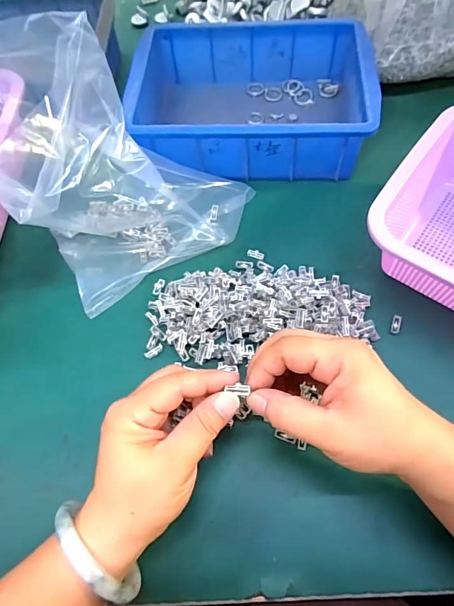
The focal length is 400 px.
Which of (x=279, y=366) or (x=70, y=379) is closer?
(x=279, y=366)

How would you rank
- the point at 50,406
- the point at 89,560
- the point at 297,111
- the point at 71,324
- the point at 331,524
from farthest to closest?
the point at 297,111
the point at 71,324
the point at 50,406
the point at 331,524
the point at 89,560

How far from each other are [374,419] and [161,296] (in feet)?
0.70

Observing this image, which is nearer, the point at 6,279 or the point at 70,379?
the point at 70,379

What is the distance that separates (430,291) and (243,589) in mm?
271

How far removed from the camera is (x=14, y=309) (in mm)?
373

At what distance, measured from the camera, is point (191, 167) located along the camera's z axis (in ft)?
1.33

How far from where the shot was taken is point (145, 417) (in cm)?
23.3

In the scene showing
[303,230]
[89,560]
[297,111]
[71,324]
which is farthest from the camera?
[297,111]

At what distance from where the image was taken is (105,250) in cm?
39.2

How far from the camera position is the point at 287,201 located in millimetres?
414

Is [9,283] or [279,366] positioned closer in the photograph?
[279,366]

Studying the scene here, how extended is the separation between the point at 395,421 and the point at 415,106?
0.41m

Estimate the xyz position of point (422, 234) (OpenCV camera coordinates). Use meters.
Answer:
(0.188, -0.066, 0.382)

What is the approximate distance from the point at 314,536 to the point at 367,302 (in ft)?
0.62

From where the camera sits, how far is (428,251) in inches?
14.75

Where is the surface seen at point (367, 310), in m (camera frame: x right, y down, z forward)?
(0.123, 0.006, 0.350)

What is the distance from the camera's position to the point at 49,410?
0.32 metres

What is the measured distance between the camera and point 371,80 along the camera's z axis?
38.6cm

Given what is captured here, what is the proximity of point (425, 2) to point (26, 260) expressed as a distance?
19.90 inches

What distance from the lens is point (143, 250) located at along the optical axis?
0.39 metres

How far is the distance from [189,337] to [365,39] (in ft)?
1.18

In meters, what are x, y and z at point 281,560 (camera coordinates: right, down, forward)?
(0.037, 0.175, 0.271)
